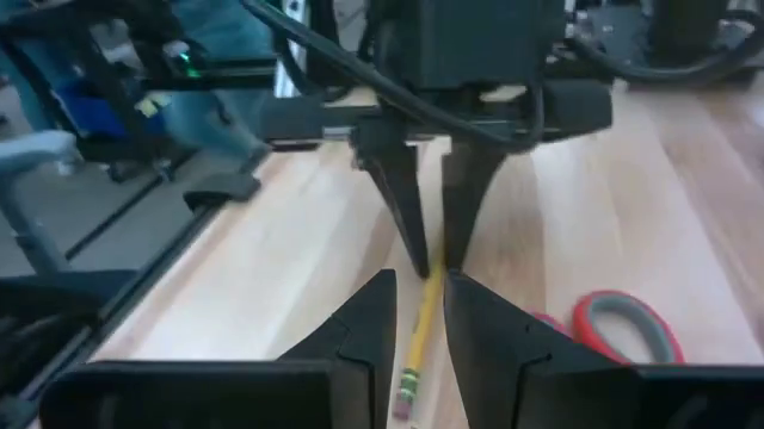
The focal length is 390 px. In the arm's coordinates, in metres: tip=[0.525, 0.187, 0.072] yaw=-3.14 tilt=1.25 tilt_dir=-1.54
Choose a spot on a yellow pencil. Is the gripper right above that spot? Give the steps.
Yellow pencil: at (433, 285)
Spot straight below the gripper: (427, 418)
Offset right in the image ≈ 0.009 m
Offset up in the image ≈ 0.072 m
Image right, in the arm's axes = (cos(yaw), sin(yaw)) = (cos(-3.14), sin(-3.14)) = (-1.000, -0.002)
Image up, in the arm's axes = (-sin(yaw), cos(yaw)) = (0.002, -1.000)
Move = offset right · image right + offset up · image up = 0.009 · (-1.000, -0.002) + 0.072 · (0.002, -1.000) = (-0.009, -0.072) m
Target = tip + move = (0.525, 0.187) + (-0.009, -0.072) = (0.516, 0.115) m
Length of the move = √((-0.009)² + (-0.072)²) = 0.073 m
Lined up (within 0.02 m)? 0.073 ≥ 0.02, so no
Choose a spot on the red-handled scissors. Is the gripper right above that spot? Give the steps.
Red-handled scissors: at (603, 302)
Spot straight below the gripper: (427, 418)
Offset right in the image ≈ 0.090 m
Offset up in the image ≈ 0.048 m
Image right, in the arm's axes = (cos(yaw), sin(yaw)) = (cos(-3.14), sin(-3.14)) = (-1.000, -0.002)
Image up, in the arm's axes = (-sin(yaw), cos(yaw)) = (0.002, -1.000)
Move = offset right · image right + offset up · image up = 0.090 · (-1.000, -0.002) + 0.048 · (0.002, -1.000) = (-0.090, -0.048) m
Target = tip + move = (0.525, 0.187) + (-0.090, -0.048) = (0.435, 0.139) m
Length of the move = √((-0.090)² + (-0.048)²) = 0.102 m
Lined up (within 0.02 m)? 0.102 ≥ 0.02, so no
